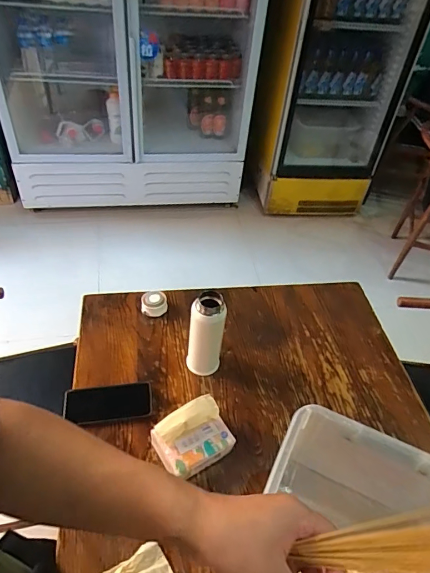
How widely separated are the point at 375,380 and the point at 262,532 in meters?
0.653

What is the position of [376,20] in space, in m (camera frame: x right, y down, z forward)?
(0.823, -1.353, 2.145)

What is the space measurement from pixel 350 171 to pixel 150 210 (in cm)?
112.1

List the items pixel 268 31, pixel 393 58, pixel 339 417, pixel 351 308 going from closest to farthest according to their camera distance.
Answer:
pixel 339 417
pixel 351 308
pixel 268 31
pixel 393 58

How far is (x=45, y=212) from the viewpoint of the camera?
2.194 m

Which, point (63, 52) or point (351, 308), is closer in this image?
point (351, 308)

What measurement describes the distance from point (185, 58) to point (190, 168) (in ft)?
1.728

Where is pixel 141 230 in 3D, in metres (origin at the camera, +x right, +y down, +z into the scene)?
(-0.397, -0.302, 2.285)

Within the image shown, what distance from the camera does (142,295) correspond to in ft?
3.256

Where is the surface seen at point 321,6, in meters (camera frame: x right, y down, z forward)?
(0.497, -1.300, 1.963)

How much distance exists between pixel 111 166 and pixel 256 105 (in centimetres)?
80.3

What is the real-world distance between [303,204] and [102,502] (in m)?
2.174

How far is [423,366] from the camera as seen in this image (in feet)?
4.400

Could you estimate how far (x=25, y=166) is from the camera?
2011 millimetres

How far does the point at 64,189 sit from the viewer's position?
2115mm

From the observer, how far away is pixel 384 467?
64.5 centimetres

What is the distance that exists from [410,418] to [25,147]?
1.956 meters

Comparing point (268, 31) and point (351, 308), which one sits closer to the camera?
point (351, 308)

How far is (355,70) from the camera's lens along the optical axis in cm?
221.7

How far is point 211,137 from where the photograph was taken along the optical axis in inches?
88.15

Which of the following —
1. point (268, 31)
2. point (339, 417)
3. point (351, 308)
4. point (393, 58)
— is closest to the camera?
point (339, 417)

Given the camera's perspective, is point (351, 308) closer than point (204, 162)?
Yes

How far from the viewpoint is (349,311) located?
41.43 inches
